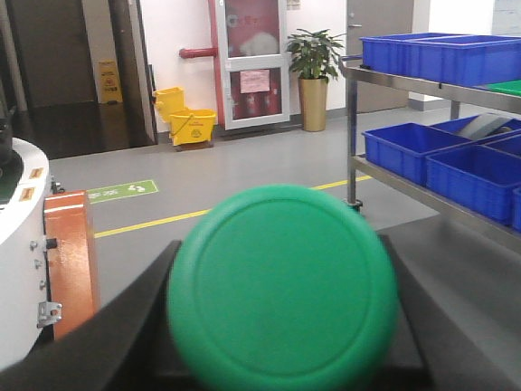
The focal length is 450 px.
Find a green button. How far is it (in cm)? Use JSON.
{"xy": [283, 288], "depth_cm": 7.9}
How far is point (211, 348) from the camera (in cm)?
7.4
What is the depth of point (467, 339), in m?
0.078
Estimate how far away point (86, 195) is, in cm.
103.3
